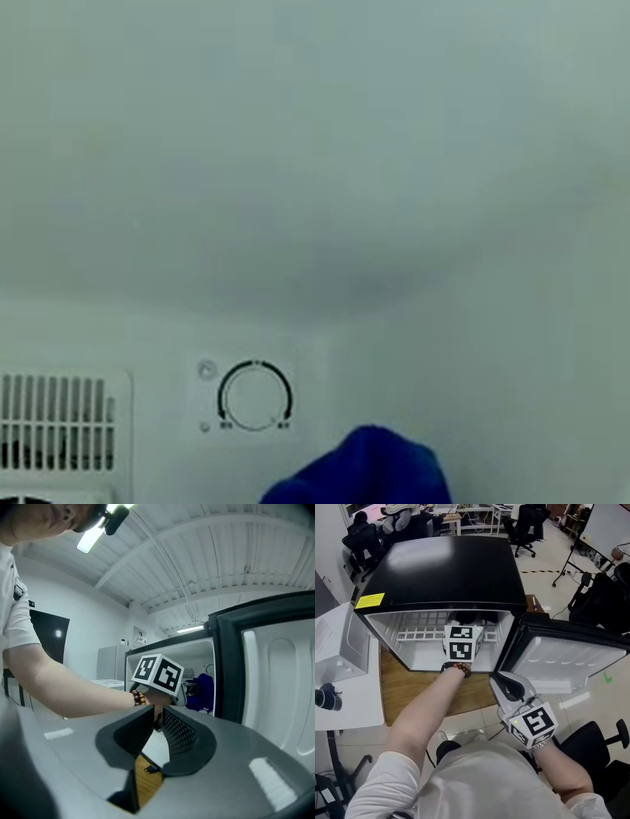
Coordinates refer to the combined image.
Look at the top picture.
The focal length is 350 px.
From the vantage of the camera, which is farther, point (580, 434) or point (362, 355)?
point (362, 355)

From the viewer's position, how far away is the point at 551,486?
90 millimetres

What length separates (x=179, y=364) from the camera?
0.17 meters

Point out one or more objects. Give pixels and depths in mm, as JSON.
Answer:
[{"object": "crumpled blue cloth", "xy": [350, 483], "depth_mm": 90}, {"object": "slotted vent grille", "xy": [33, 420], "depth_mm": 128}, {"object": "round dial", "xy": [251, 397], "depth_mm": 184}]

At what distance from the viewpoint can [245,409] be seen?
179mm

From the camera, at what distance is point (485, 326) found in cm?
13.1

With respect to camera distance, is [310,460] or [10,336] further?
[310,460]

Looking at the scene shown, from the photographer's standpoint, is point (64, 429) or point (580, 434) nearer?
point (580, 434)

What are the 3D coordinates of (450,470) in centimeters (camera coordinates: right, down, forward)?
(5.9, 8.7, 12.4)

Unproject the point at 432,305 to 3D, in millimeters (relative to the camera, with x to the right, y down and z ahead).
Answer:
(53, 23, 157)

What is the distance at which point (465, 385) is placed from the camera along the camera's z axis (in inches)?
5.20

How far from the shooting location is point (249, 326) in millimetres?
198

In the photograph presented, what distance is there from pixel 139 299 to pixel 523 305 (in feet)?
0.56

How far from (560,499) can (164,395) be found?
0.592 ft

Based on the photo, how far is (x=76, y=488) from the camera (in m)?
0.12

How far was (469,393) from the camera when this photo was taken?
0.424 ft

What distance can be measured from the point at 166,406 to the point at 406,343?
127 mm

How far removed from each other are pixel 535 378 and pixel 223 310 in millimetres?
147
